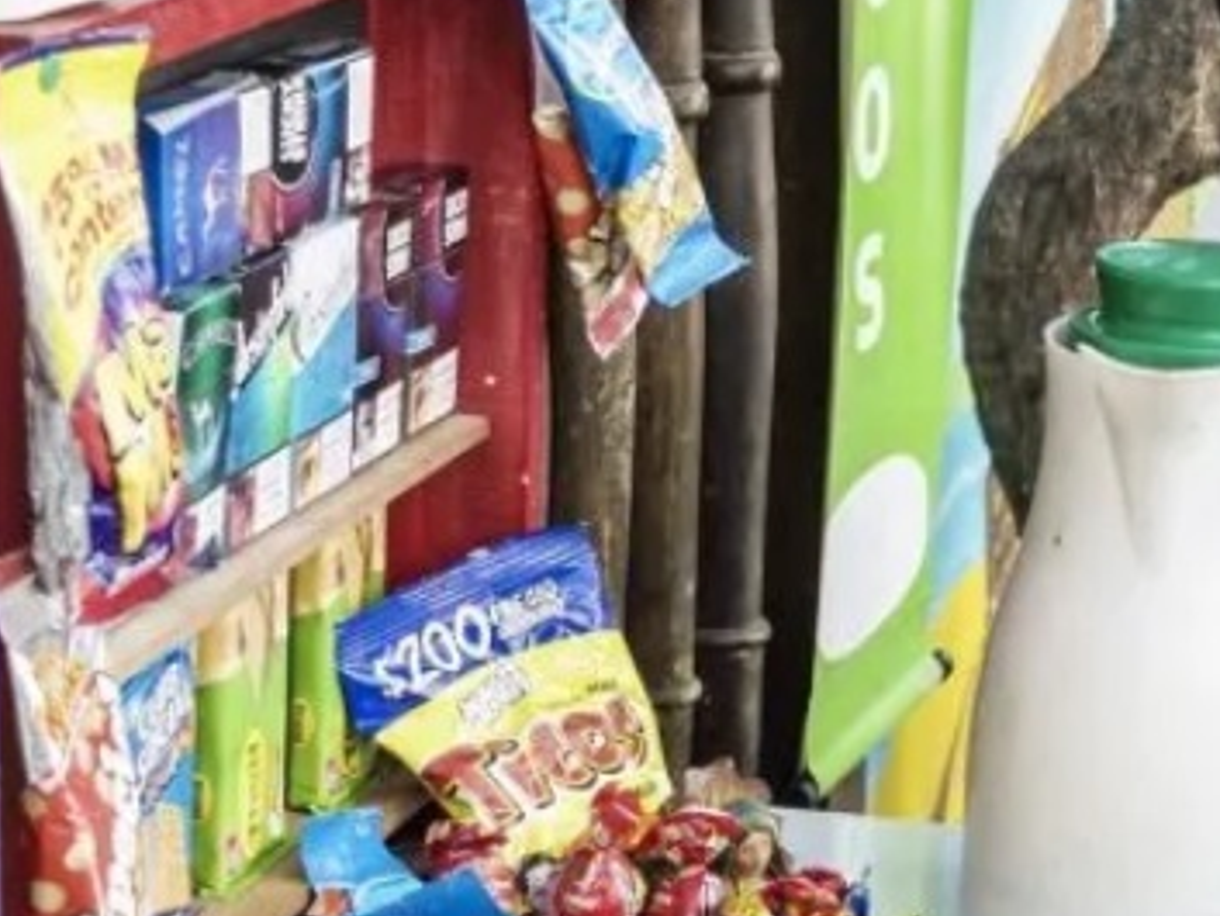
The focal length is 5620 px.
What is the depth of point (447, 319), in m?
2.126
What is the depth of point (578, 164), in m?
2.091
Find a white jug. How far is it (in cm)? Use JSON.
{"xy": [1180, 651], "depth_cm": 217.8}
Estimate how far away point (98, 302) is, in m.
1.754
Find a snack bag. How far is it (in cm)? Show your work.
Location: (88, 319)
Edge pixels: (67, 43), (115, 610)
Span in pixels = √((115 - 67)² + (610 - 43)²) = 569 px
Actual span ≈ 17.7 cm
Depth = focal length · actual span / span in pixels = 5620 · 17.7 / 569 = 174.8 cm
